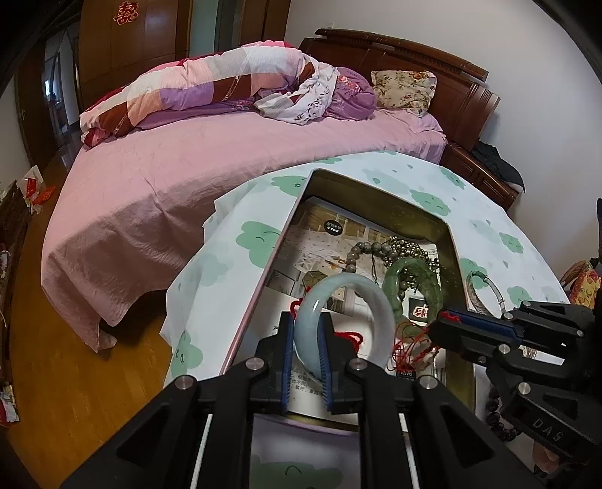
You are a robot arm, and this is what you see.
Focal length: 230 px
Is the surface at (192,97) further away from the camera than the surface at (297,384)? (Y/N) Y
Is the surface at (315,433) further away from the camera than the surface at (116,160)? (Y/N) N
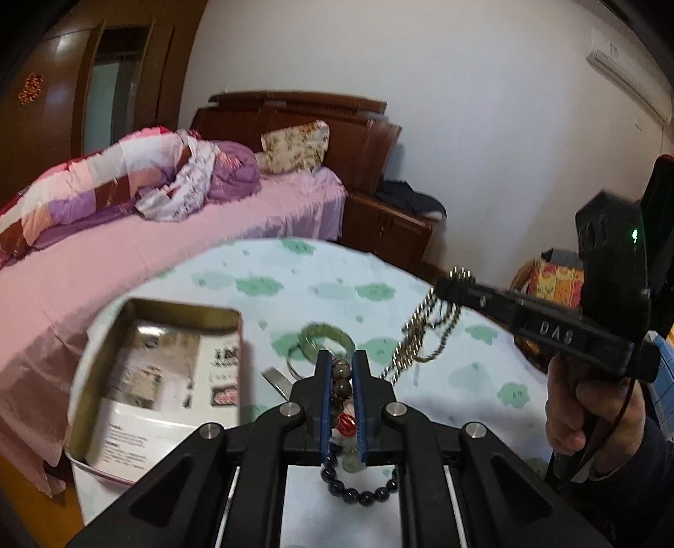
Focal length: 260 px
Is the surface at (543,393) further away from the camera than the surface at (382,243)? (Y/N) N
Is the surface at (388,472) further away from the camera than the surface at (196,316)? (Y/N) N
